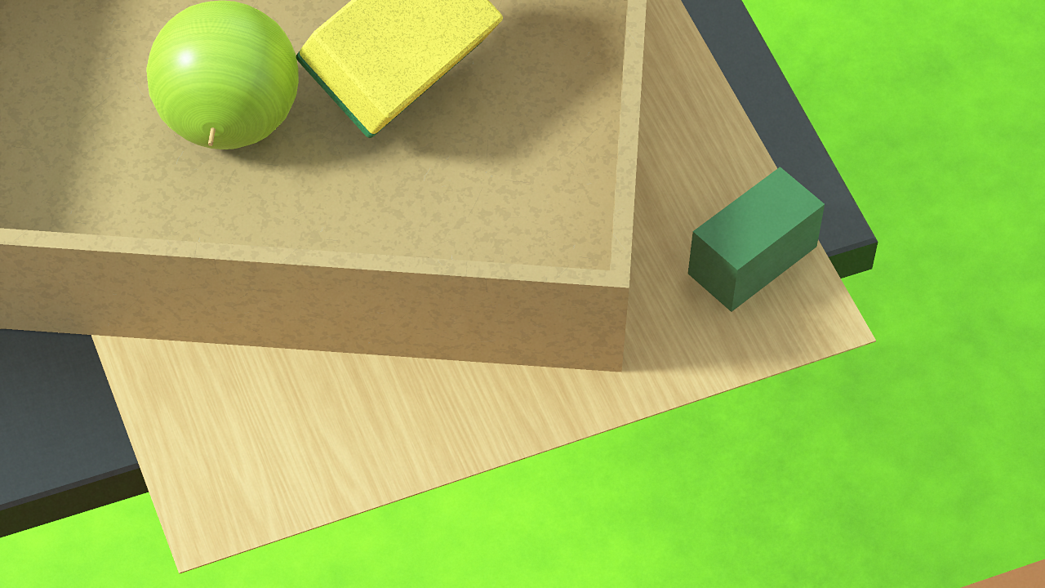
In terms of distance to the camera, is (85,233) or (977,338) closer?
(85,233)

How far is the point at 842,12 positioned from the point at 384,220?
1.42 m

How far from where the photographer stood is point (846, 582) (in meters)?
2.34

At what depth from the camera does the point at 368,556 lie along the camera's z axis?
2.34m

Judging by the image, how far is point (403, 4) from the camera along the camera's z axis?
1.38m

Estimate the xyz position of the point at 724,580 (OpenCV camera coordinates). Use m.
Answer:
(0.181, 0.256, 2.335)

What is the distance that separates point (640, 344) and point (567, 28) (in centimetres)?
21.4

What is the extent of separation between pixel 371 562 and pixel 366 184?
3.238 feet

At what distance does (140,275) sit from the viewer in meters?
1.30

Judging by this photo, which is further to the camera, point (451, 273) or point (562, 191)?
point (562, 191)

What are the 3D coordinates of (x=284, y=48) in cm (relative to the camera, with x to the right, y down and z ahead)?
(-12.5, -12.9, 137.4)

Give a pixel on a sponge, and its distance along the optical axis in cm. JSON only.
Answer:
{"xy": [392, 52], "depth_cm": 137.2}

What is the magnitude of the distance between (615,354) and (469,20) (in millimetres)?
204

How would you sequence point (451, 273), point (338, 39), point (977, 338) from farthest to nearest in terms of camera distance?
1. point (977, 338)
2. point (338, 39)
3. point (451, 273)

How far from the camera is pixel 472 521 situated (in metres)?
2.37

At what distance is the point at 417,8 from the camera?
1.38 m

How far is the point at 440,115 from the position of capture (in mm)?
1429

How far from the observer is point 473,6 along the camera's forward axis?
1396 mm
